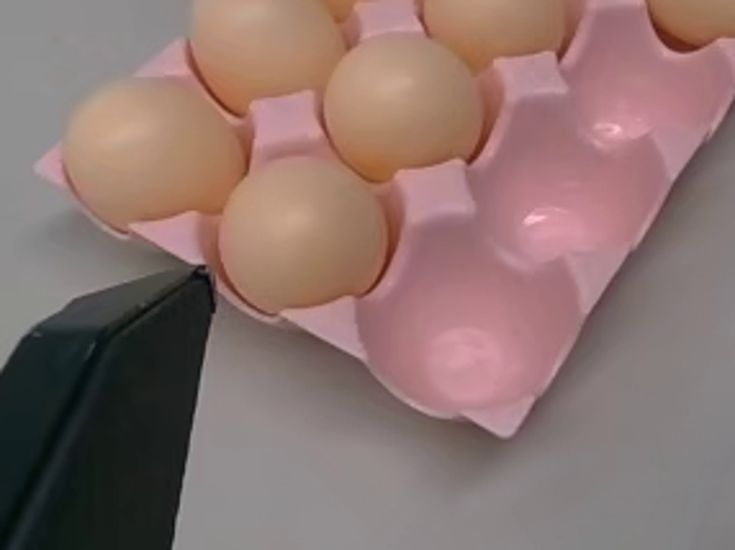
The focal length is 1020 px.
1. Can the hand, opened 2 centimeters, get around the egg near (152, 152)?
no
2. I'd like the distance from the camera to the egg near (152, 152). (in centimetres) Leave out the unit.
23.2
